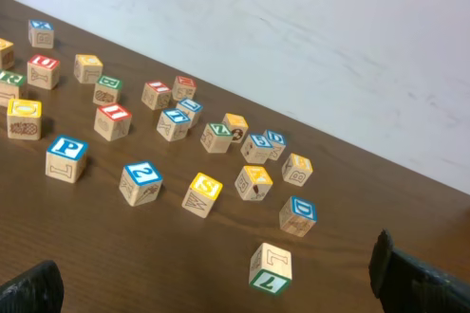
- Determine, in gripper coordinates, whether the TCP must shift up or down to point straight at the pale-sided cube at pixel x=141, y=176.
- Shift down.
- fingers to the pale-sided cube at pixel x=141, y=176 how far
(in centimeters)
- 22 centimeters, roughly.
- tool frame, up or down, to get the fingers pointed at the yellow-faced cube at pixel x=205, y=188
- It's down.
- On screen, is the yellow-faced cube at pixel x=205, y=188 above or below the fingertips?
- In the shot, the yellow-faced cube at pixel x=205, y=188 is above the fingertips.
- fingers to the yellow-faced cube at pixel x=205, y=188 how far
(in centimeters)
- 23 centimeters, roughly.
